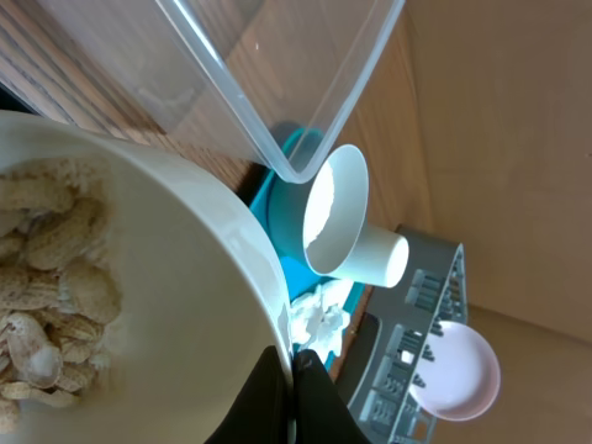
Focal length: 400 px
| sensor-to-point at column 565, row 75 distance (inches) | 19.0 |
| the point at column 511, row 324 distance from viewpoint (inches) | 46.9 |
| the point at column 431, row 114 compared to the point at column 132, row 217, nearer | point at column 132, row 217 |
